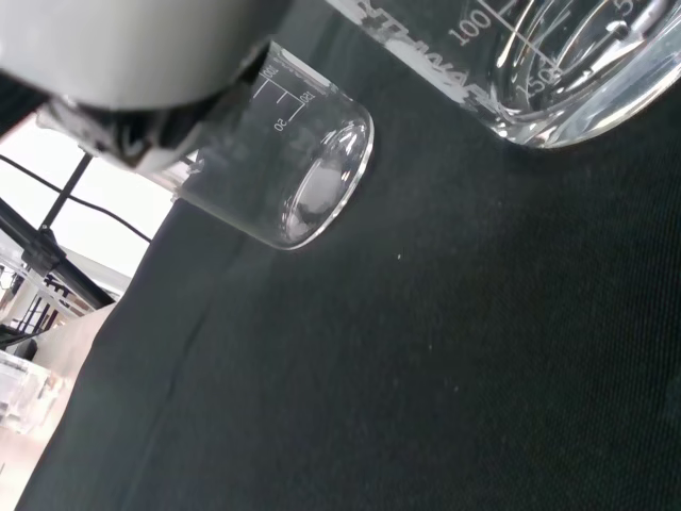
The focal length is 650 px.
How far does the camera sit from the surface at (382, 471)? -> 13.5 centimetres
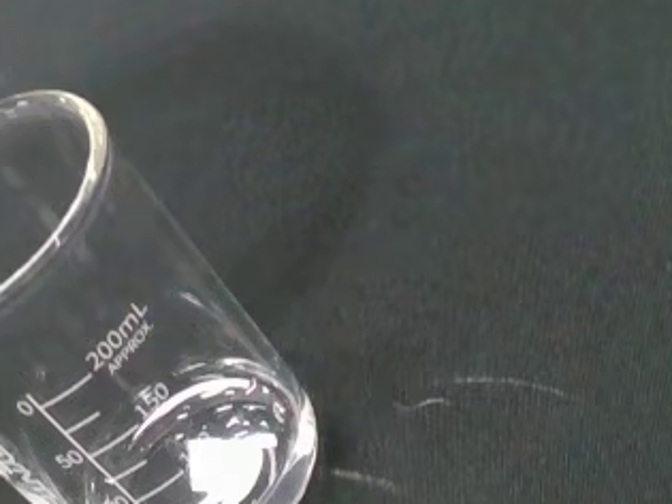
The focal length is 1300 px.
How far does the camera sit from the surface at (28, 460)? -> 25.4 centimetres
